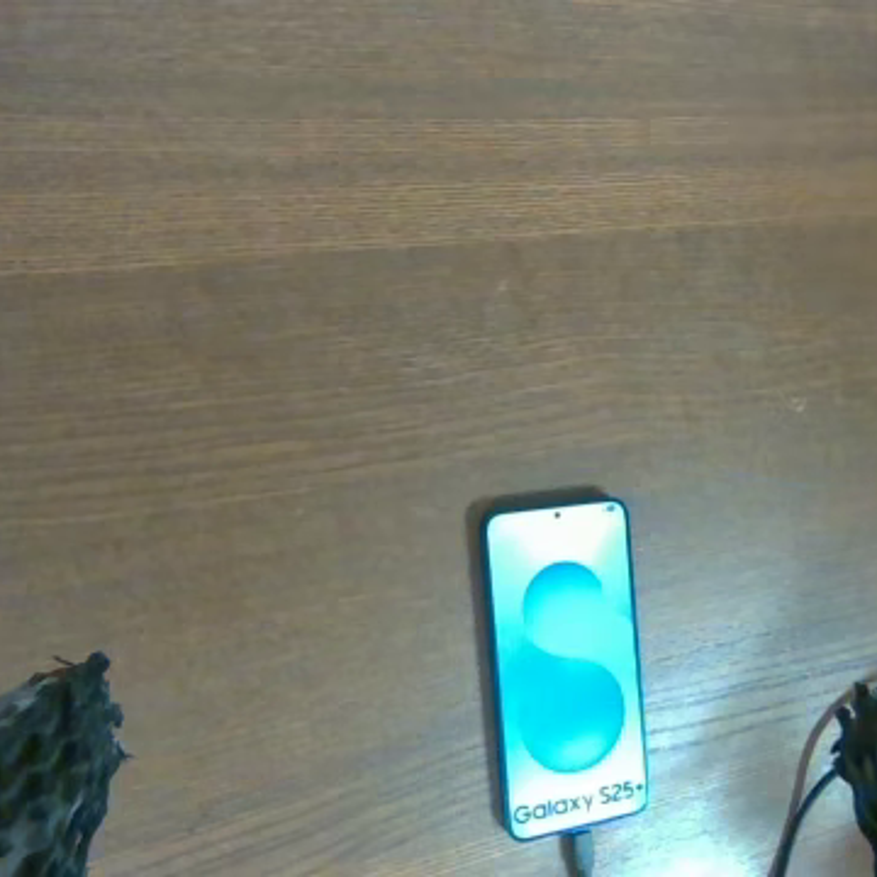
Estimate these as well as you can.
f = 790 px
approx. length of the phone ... 15.5 centimetres
